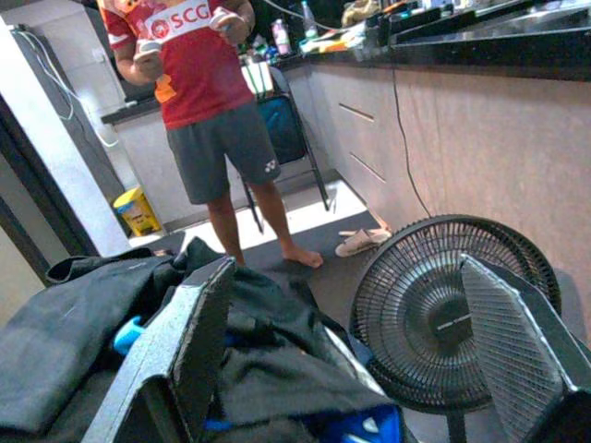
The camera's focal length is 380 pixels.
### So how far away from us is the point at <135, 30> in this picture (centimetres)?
That's 117.2cm.

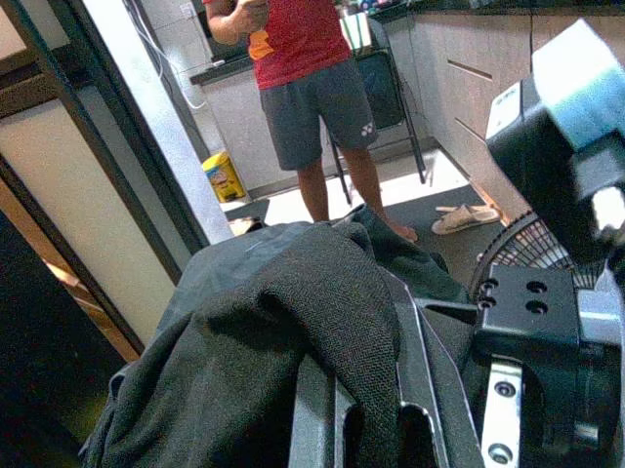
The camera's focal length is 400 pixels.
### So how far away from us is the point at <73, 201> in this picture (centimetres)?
That's 92.1cm.

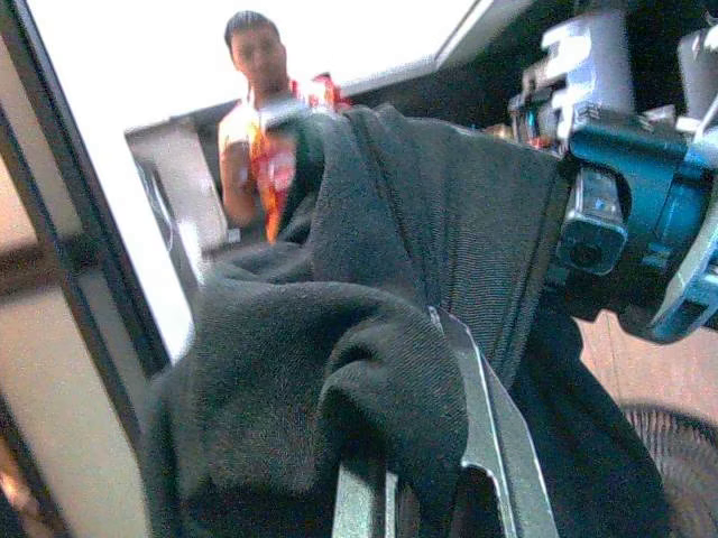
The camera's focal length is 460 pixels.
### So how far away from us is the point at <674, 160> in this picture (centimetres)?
That's 12.2cm.

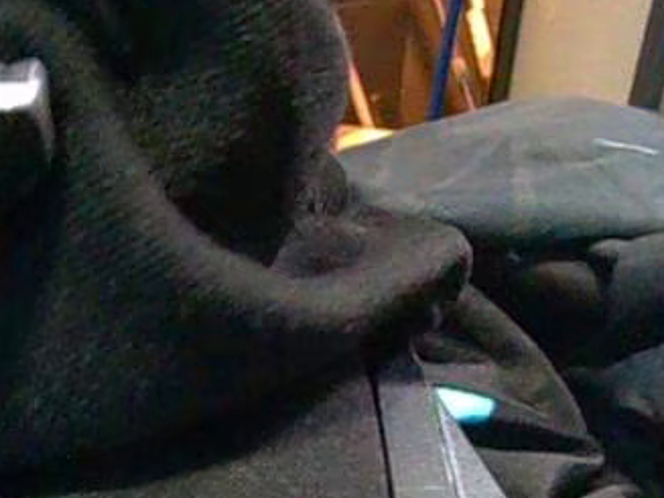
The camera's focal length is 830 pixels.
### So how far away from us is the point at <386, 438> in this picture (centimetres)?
That's 8.3cm.

